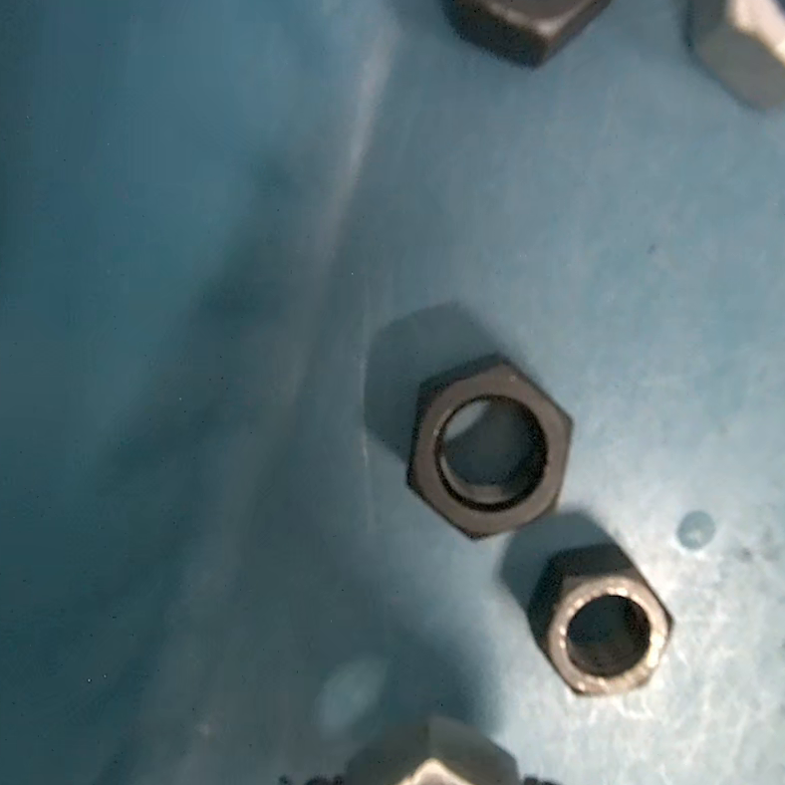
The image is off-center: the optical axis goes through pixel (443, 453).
### Determine the 3D coordinates of the black nut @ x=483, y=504 in the camera frame, defined as x forward, y right, z down, and express them in mm.
(91, 6, 8)

